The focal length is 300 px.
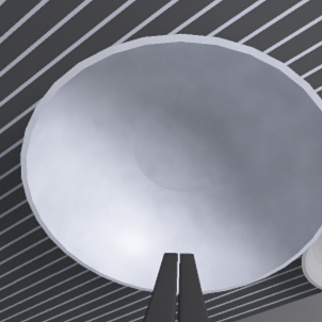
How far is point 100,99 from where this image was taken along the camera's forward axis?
0.184m

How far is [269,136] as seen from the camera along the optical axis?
0.195m

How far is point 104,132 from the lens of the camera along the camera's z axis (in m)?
0.207

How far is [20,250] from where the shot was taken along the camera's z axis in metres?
0.295

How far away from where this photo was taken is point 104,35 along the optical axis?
184mm

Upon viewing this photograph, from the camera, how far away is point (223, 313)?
1.083 feet

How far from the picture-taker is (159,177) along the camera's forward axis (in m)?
0.232

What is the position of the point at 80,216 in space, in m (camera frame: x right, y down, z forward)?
(-0.055, 0.038, 0.216)

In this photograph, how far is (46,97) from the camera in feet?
0.480
